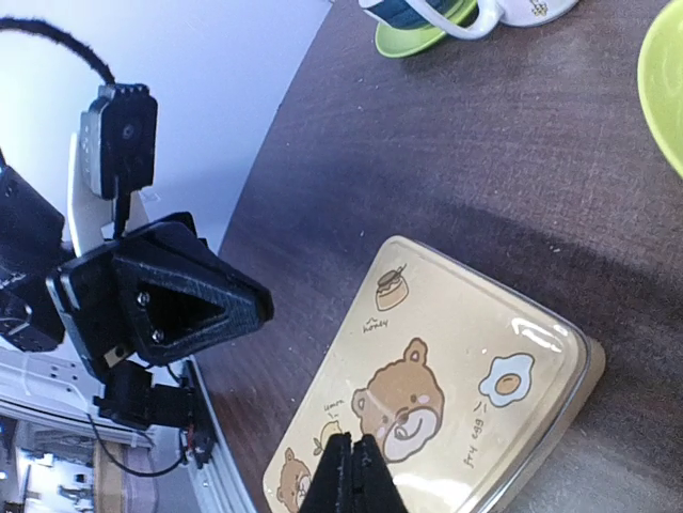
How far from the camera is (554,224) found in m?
0.164

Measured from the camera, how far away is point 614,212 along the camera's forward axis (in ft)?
0.455

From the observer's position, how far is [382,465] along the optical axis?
72mm

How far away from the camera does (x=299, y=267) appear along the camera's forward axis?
353 mm

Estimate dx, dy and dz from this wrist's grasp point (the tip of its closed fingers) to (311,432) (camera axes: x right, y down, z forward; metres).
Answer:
(-0.022, 0.045, 0.094)

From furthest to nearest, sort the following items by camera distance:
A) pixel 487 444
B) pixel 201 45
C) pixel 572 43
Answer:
1. pixel 201 45
2. pixel 572 43
3. pixel 487 444

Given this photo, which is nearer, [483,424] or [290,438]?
[483,424]

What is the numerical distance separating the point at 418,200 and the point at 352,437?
162mm

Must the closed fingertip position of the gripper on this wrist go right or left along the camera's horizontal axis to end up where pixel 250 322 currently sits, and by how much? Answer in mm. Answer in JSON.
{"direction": "left", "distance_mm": 42}

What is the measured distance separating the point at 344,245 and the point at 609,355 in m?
0.221

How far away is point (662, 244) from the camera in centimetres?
11.6

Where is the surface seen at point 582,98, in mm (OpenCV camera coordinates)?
(134, -88, 163)

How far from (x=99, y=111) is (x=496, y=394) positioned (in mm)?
196

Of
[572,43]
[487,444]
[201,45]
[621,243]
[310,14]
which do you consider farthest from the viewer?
[310,14]

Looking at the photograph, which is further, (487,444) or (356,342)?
(356,342)

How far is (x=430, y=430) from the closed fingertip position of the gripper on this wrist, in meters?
0.051

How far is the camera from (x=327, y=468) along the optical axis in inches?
2.81

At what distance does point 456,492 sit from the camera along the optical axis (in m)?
0.109

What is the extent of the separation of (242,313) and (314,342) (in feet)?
0.521

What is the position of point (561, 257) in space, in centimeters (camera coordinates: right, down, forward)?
(10.5, 0.1, 15.6)

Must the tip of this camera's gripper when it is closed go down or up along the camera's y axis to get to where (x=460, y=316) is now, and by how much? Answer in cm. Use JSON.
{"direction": "up", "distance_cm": 3.0}

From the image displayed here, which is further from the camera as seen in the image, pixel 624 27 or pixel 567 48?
pixel 567 48

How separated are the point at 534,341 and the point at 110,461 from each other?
835 millimetres

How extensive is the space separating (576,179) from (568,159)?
0.042ft

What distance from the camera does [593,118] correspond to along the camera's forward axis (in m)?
0.156

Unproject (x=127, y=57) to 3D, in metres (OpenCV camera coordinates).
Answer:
(-0.370, -0.331, 0.470)

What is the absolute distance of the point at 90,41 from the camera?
1.395 ft
